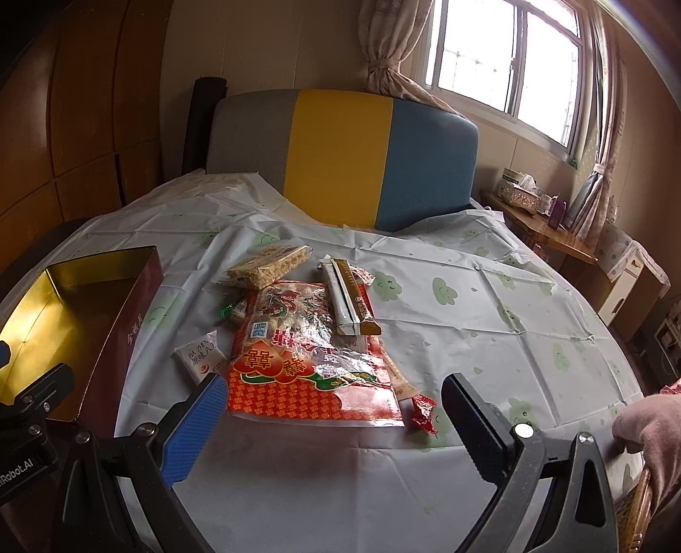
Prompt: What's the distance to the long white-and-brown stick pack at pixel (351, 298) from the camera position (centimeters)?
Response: 28.8 cm

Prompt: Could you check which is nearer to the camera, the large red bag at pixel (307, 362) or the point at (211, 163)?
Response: The large red bag at pixel (307, 362)

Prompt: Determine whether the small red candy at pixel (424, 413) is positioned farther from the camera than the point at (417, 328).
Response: No

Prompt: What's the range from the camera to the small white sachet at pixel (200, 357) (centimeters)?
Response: 22.4 cm

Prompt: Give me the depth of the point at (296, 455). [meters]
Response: 0.182 m

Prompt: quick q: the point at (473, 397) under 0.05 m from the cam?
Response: No

